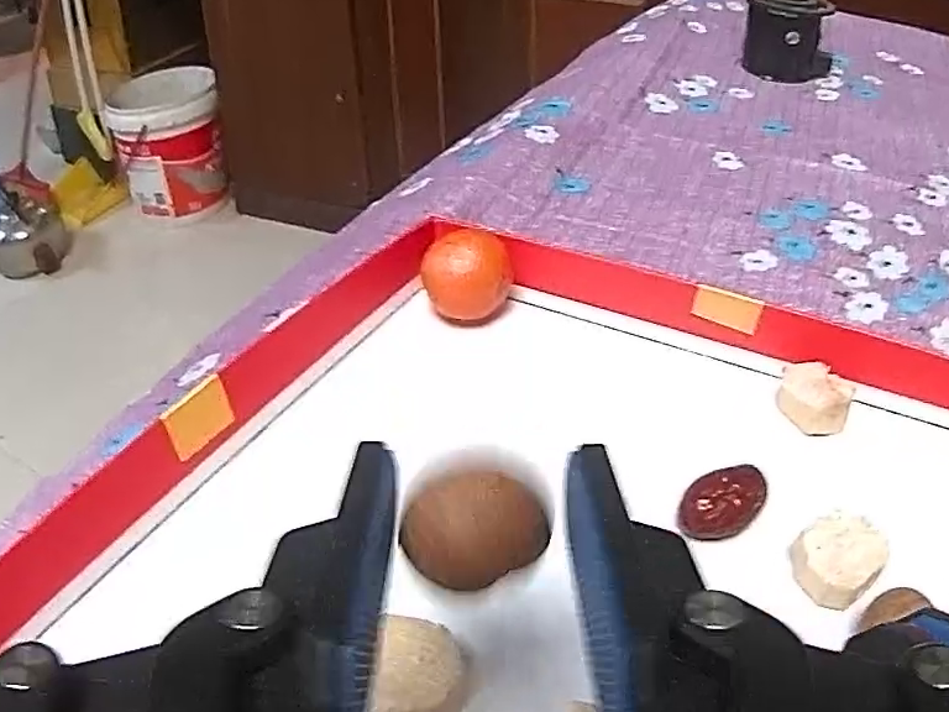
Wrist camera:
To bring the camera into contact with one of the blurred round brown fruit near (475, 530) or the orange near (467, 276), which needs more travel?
The orange
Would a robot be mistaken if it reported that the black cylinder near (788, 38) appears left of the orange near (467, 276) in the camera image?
Yes
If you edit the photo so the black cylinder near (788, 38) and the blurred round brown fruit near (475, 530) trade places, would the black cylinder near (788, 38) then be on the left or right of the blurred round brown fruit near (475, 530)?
Left
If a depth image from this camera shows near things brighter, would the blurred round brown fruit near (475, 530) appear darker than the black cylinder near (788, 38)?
No
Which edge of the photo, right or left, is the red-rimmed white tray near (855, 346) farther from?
Left
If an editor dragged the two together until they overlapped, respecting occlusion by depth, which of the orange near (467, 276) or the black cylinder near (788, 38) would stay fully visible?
The orange
